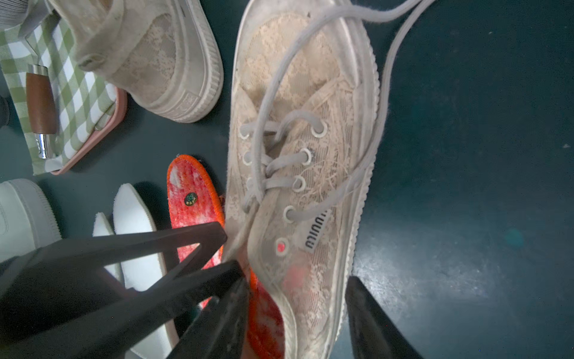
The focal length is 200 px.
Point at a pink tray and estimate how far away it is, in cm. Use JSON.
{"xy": [96, 136], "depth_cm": 26.9}
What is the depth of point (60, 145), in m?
0.306
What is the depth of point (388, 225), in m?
0.147
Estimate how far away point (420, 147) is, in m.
0.136
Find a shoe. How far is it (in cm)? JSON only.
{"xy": [146, 44], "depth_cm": 14.0}
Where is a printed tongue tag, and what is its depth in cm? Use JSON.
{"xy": [309, 231], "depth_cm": 10.4}
